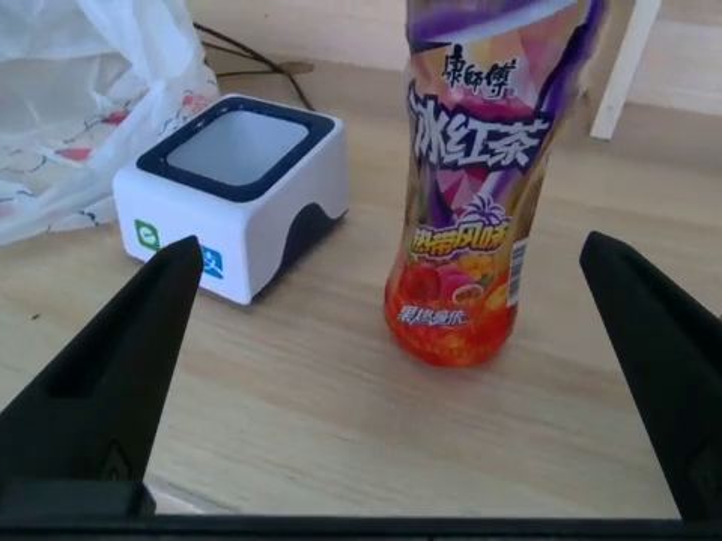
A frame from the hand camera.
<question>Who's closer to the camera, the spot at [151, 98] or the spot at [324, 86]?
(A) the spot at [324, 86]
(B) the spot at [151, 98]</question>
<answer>B</answer>
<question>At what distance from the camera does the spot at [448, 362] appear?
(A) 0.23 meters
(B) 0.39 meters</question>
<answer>A</answer>
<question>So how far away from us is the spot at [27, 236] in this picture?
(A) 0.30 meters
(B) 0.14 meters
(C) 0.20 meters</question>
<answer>A</answer>
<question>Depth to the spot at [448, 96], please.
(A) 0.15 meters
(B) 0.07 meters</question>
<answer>A</answer>
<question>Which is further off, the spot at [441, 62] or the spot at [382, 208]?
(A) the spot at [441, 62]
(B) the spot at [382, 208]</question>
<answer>B</answer>
